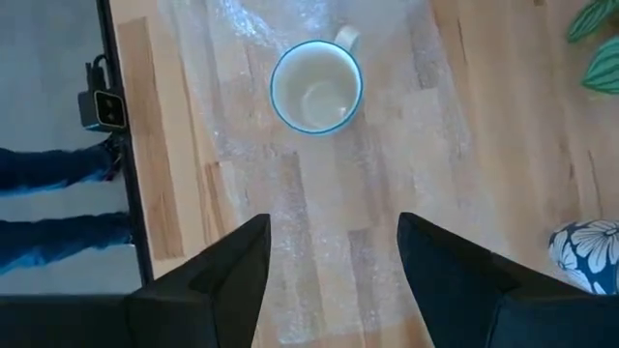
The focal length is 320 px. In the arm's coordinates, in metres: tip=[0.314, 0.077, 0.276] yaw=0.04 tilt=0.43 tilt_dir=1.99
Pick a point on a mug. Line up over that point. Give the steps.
Mug: pixel (316, 80)
Going straight down, the gripper lands at: (357, 199)
Error right in the picture ≈ -0.049 m
Error up in the picture ≈ 0.148 m
Picture right, in the arm's axes = (cos(yaw), sin(yaw)) = (cos(0.04), sin(0.04)) = (0.999, 0.040)
Picture up, in the arm's axes = (-sin(yaw), cos(yaw)) = (-0.040, 0.999)
Move = error right × picture right + error up × picture up = -0.049 × (0.999, 0.040) + 0.148 × (-0.040, 0.999) = (-0.055, 0.146) m
Target = tip + move = (0.314, 0.077) + (-0.055, 0.146) = (0.259, 0.223) m
Length of the move = √((-0.055)² + 0.146²) = 0.156 m
Lined up before moving (within 0.02 m)? 0.156 ≥ 0.02, so no
